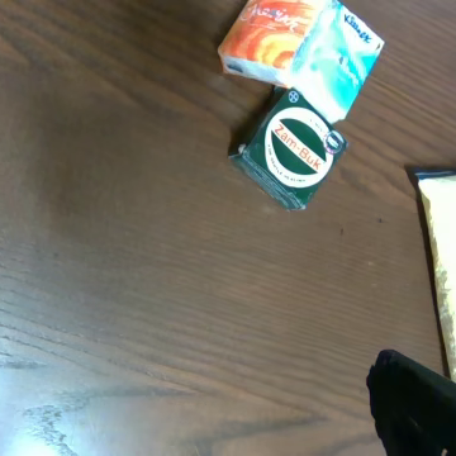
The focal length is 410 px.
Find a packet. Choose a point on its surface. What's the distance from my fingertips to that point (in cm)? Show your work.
Where the fingertips would meet: at (164, 374), depth ≈ 9.5 cm
Packet: at (288, 156), depth ≈ 28.4 cm
Forward = object depth − fingertip depth = 28.4 − 9.5 = 18.9 cm
Right of the fingertips ≈ 8.3 cm
Down from the fingertips ≈ -8.4 cm
Distance = √(forward² + right² + down²) = √(18.9² + 8.3² + (-8.4)²) = 22.3 cm
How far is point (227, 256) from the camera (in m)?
0.30
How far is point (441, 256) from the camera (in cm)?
33.5
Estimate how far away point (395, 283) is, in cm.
34.0
